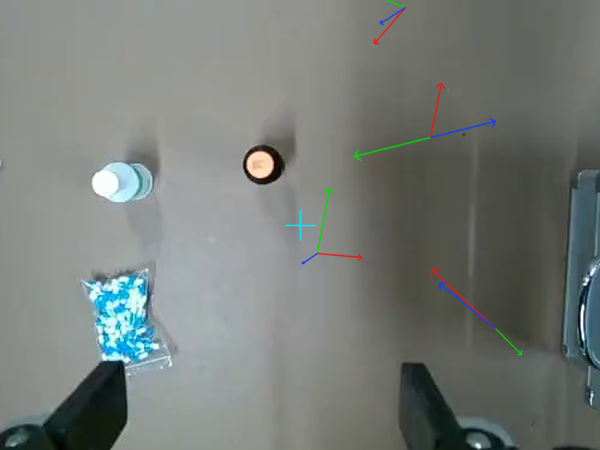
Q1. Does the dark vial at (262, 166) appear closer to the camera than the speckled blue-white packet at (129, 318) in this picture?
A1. yes

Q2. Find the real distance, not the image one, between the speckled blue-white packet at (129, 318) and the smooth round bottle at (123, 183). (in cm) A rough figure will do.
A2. 20cm

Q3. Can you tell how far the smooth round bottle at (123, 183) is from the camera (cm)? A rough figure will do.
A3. 52cm

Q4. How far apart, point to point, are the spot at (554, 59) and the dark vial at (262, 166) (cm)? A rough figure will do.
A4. 39cm

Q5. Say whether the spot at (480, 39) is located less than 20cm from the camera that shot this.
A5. no

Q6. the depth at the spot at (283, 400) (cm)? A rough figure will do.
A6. 63cm

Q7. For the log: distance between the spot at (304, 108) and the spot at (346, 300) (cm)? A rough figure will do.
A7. 25cm

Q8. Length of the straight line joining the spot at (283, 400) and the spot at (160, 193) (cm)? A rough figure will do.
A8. 32cm

